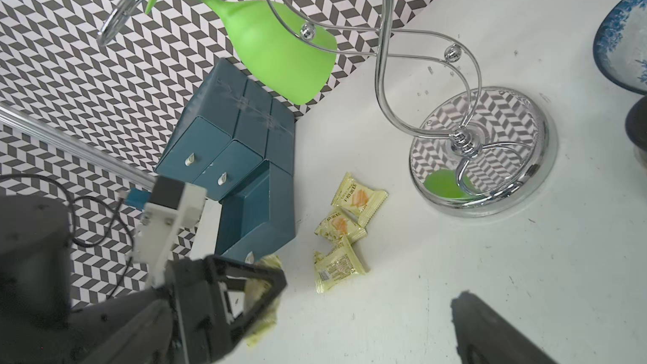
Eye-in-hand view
**The cookie packet located at <339, 264>: still ahead of the fingertips after they advance 3.3 inches in the direction they face? Answer in JSON.**
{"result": true}

**Is the target, the cookie packet located at <339, 264>, left or right of where the fingers are? Answer in JSON.**
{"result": "right"}

